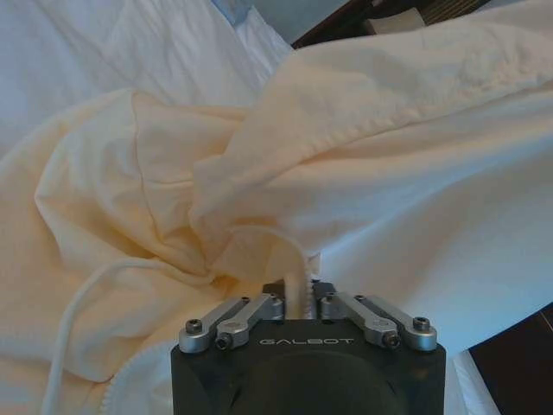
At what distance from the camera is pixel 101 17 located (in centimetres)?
37.7

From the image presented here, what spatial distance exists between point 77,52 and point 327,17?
3.585 metres

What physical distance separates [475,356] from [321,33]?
3.138m

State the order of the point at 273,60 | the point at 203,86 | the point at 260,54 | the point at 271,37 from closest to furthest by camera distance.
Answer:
1. the point at 203,86
2. the point at 260,54
3. the point at 273,60
4. the point at 271,37

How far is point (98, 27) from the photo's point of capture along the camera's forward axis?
1.200 feet

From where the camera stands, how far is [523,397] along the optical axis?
1.299m

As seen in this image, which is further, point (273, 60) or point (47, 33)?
point (273, 60)

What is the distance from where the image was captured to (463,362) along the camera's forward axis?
3.907 feet

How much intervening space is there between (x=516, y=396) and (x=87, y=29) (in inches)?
68.13

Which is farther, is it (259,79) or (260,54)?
(260,54)

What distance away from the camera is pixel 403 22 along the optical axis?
2227 mm

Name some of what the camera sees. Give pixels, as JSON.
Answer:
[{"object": "clothes", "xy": [295, 277]}]

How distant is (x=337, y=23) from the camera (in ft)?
10.993

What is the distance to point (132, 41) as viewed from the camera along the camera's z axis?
1.349 feet

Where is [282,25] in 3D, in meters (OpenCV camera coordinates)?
(0.031, -1.867, 3.407)

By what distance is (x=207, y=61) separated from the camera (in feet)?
1.951

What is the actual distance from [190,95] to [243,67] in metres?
0.330

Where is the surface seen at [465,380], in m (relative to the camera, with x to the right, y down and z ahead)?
(0.609, 0.555, 1.106)
